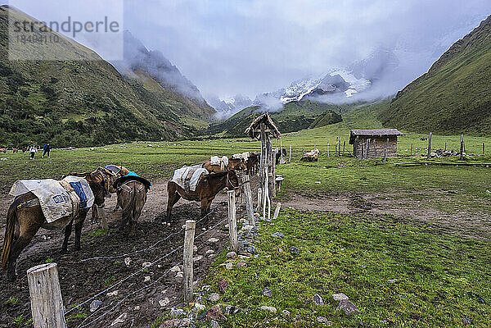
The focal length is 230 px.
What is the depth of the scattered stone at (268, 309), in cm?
367.6
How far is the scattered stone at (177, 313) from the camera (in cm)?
369.0
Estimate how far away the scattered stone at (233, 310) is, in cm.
365.8
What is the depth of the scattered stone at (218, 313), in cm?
355.5
